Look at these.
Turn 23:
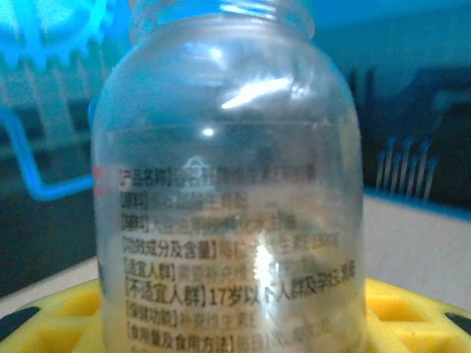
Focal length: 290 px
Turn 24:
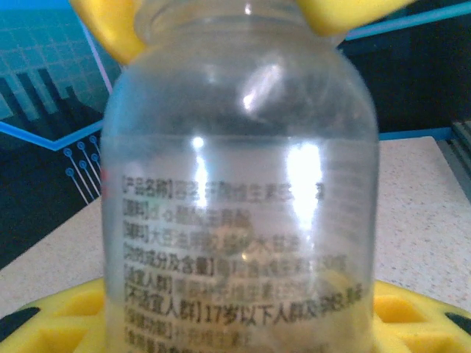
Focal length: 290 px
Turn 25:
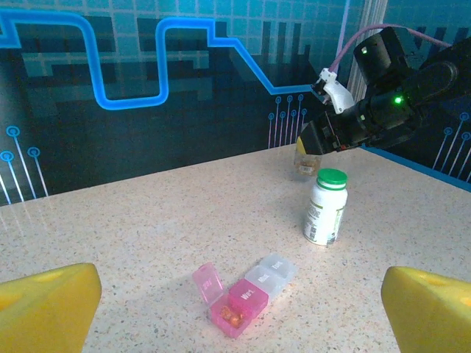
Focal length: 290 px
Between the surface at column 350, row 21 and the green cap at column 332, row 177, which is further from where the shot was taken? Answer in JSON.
{"value": "surface at column 350, row 21"}
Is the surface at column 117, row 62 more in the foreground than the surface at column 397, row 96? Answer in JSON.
{"value": false}
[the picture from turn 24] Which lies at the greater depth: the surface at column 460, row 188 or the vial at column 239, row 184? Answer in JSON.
{"value": "surface at column 460, row 188"}
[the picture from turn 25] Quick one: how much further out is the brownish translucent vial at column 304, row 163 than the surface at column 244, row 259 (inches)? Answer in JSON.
{"value_in": 6.8}
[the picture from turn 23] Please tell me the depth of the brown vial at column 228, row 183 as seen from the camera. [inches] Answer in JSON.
{"value_in": 1.8}
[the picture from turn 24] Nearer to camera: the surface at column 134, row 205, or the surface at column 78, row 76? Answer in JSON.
{"value": "surface at column 134, row 205"}
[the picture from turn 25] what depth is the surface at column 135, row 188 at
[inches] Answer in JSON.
{"value_in": 21.6}
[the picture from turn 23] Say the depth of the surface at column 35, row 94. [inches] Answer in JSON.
{"value_in": 17.4}
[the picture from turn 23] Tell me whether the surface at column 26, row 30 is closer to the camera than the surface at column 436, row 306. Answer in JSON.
{"value": false}
